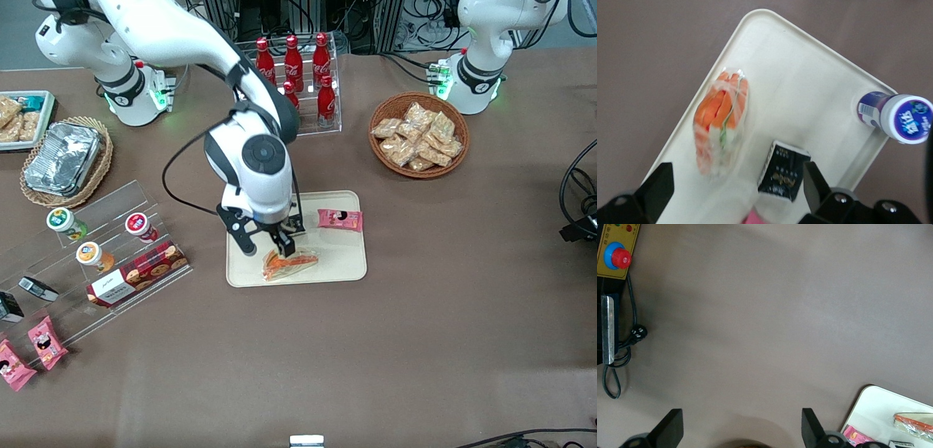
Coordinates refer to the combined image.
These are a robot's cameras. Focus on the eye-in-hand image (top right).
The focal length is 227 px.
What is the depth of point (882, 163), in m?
0.334
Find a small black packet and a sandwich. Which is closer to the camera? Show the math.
Small black packet: at (785, 172), depth ~ 30.4 cm
Sandwich: at (720, 121), depth ~ 22.3 cm
Comparison: 22.3 < 30.4
Closer to the camera: sandwich
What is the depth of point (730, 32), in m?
0.321
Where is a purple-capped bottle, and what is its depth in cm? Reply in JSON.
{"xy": [902, 117], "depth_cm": 24.5}
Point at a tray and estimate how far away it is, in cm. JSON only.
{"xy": [799, 86], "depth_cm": 32.5}
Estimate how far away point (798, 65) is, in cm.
32.3
